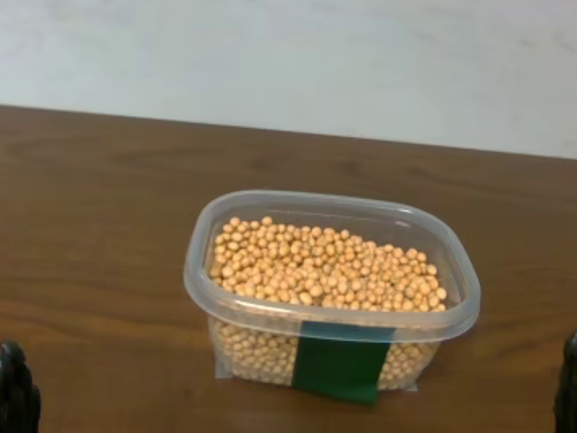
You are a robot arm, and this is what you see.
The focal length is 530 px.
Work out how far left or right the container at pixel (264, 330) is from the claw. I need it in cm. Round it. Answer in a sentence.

The arm's lateral step to align the jaws with the container at pixel (264, 330) is 1 cm left.

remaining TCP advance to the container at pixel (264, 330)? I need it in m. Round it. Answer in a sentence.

To be level with the container at pixel (264, 330), the gripper must still advance 0.14 m.

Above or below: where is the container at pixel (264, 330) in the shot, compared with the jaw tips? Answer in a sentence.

The container at pixel (264, 330) appears above the jaw tips in the shot.

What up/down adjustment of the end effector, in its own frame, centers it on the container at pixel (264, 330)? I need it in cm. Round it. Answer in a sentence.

In the gripper's own frame, the vertical correction needed to align with the container at pixel (264, 330) is 9 cm down.

